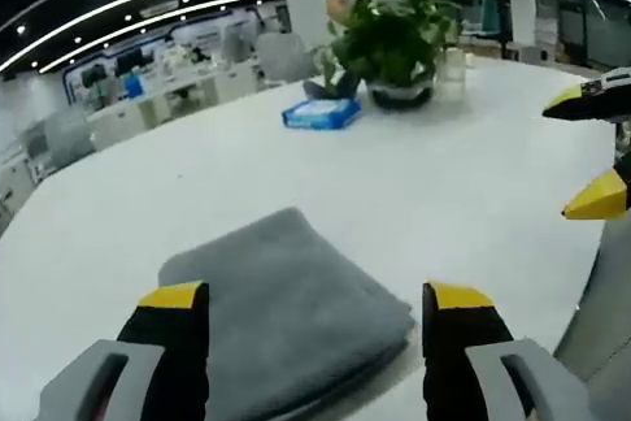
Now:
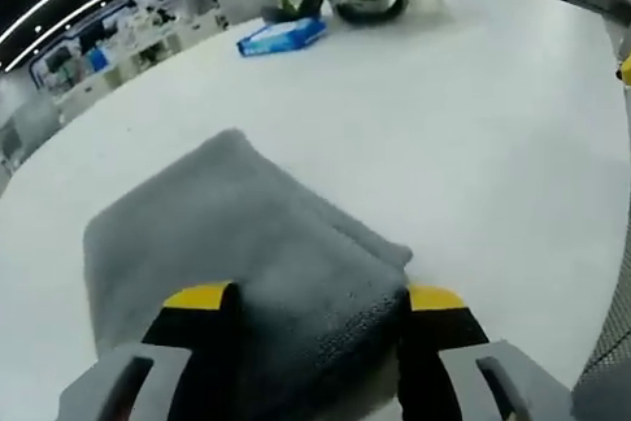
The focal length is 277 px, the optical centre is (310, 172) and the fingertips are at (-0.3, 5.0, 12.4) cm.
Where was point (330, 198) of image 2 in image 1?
[364, 267]
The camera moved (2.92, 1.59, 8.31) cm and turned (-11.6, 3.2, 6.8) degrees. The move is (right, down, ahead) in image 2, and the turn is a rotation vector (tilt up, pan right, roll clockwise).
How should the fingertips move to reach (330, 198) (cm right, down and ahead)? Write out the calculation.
Match in image 1: (364, 267)
Lens distortion: too large to triangulate
Depth ~ 22.0 cm
Right of the camera = (x - centre x) * depth / focal length = (330 - 310) * 22.0 / 277 = 1.6 cm
Down from the camera = (y - centre y) * depth / focal length = (198 - 172) * 22.0 / 277 = 2.1 cm
Offset = (right, down, depth) - fingertips = (1.6, 2.1, 22.0) - (-0.3, 5.0, 12.4) = (1.9, -2.9, 9.6) cm
Would closing now pinch that exact spot? no
